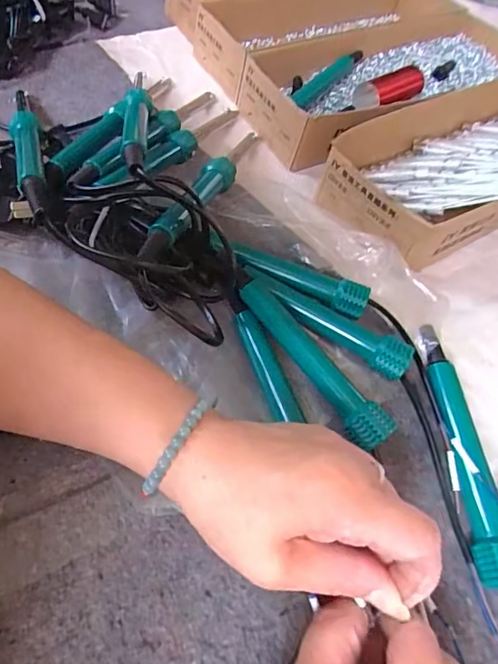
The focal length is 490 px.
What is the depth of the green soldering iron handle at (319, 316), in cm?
32.0
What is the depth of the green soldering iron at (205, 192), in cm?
36.0
